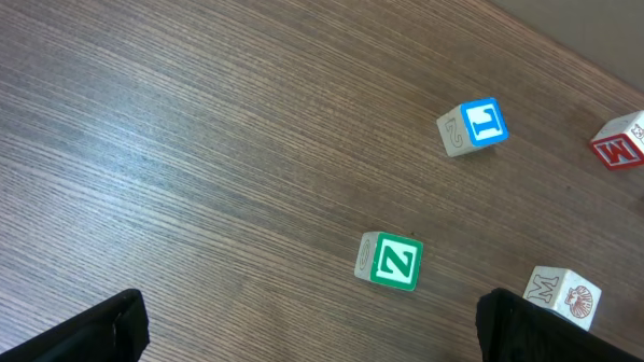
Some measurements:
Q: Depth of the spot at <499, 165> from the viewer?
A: 0.274m
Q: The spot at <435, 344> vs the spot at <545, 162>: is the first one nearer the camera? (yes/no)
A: yes
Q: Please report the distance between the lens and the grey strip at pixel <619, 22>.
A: 0.272m
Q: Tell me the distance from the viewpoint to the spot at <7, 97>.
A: 0.212m
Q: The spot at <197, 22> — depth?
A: 0.247m
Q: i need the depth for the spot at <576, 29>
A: 0.292m
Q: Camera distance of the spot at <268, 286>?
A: 0.223m
